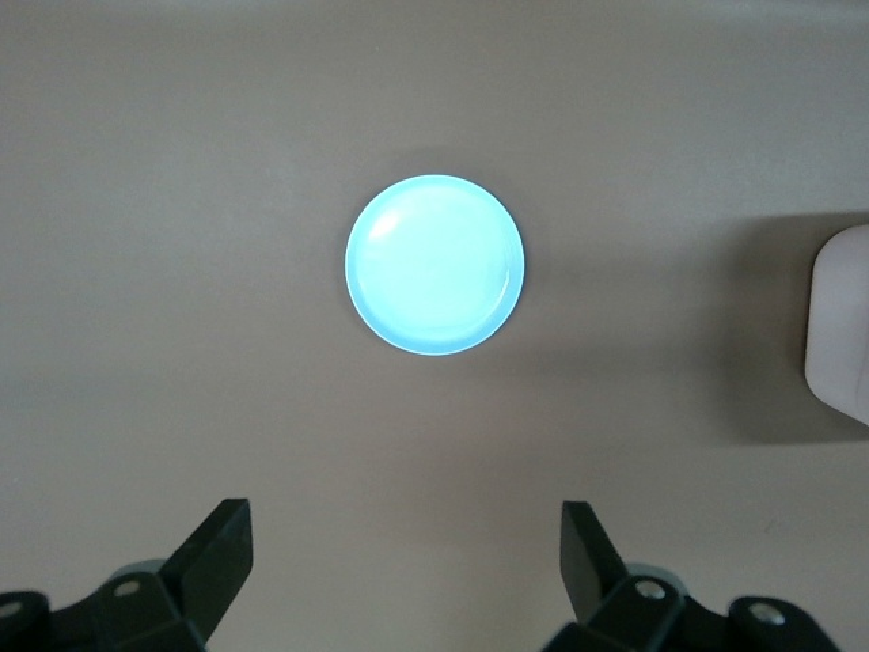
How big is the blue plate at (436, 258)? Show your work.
True span ≈ 18.7 cm
Edges: (434, 175), (434, 355)
Apparent span = 355 − 175 = 180 px
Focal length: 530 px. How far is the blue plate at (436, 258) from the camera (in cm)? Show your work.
Depth = focal length × true span ÷ apparent span = 530 × 18.7 ÷ 180 = 55.1 cm
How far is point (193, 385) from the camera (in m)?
0.587
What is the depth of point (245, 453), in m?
0.601
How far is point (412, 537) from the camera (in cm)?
61.9
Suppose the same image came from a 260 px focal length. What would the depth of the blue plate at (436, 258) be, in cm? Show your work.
Depth = focal length × true span ÷ apparent span = 260 × 18.7 ÷ 180 = 27.0 cm
